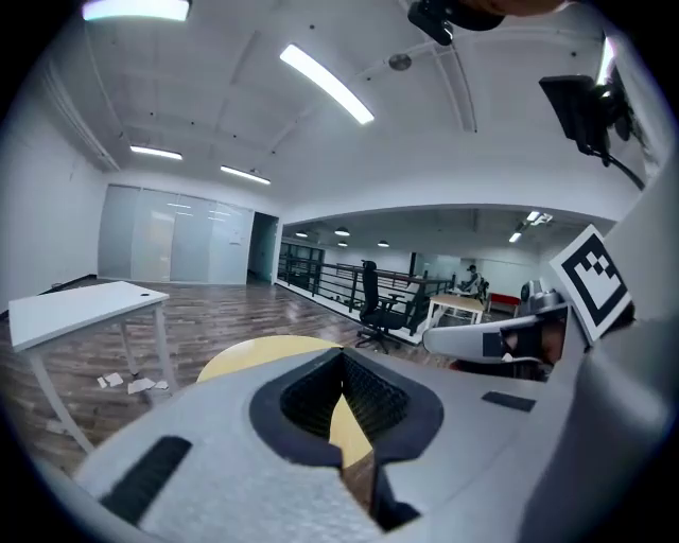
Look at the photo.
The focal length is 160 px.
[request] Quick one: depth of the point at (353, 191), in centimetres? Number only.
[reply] 309.9
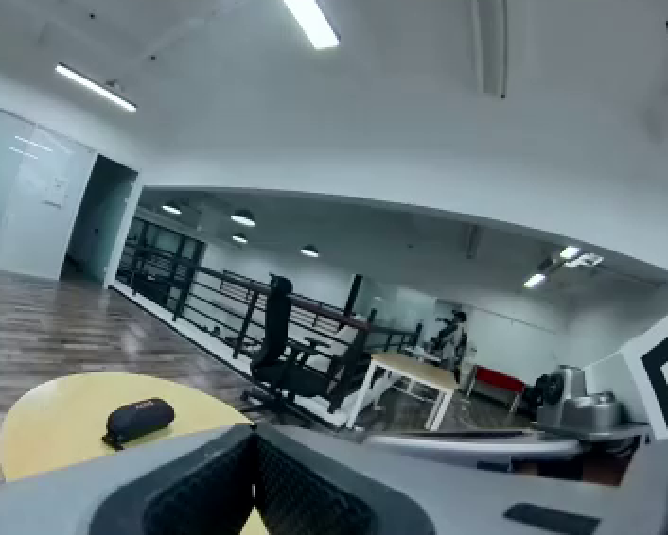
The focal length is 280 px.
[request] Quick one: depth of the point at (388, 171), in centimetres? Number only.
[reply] 274.4
